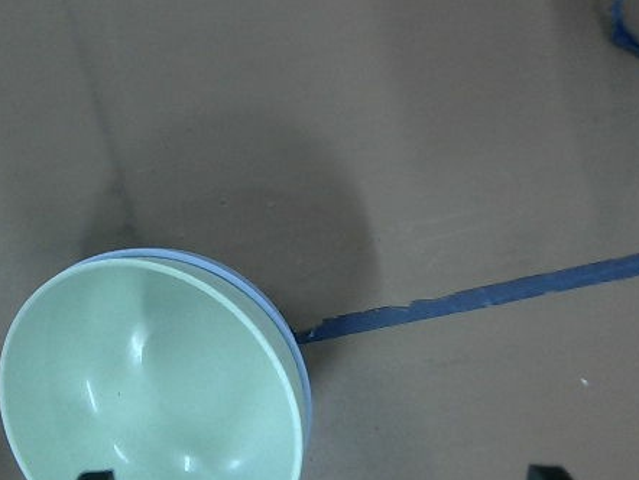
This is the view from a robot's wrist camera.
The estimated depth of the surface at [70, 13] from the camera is 12 in.
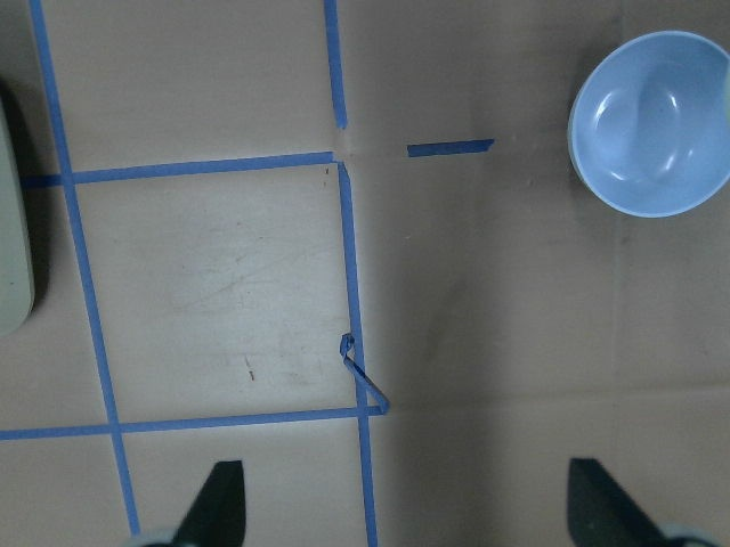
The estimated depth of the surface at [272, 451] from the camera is 20 in.
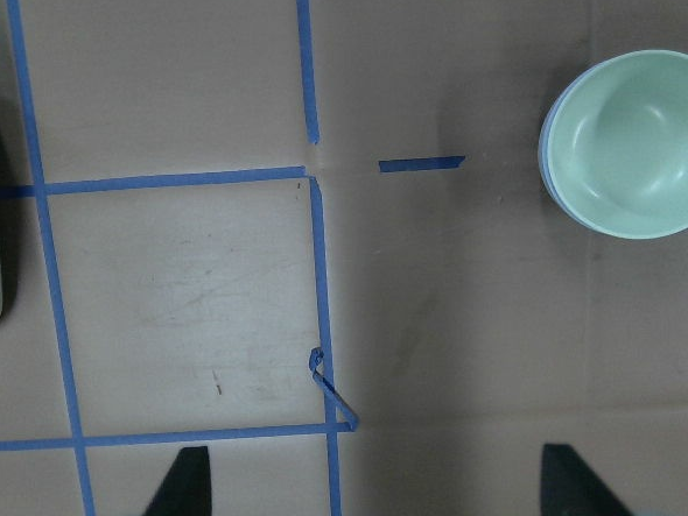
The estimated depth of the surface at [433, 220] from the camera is 18 in.
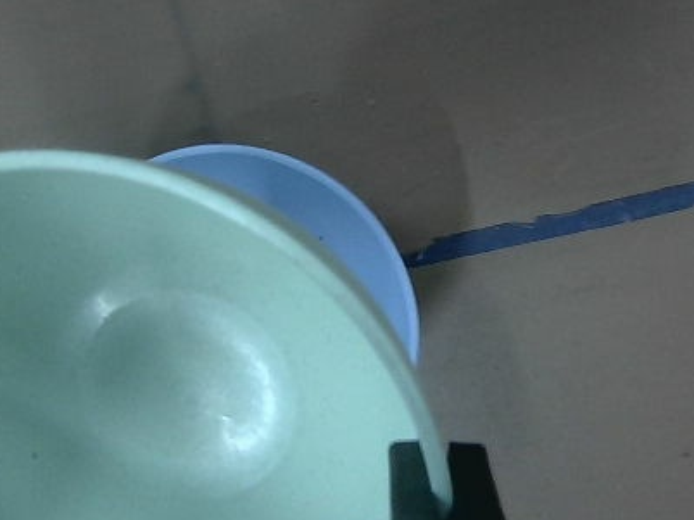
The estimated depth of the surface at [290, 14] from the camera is 12 in.
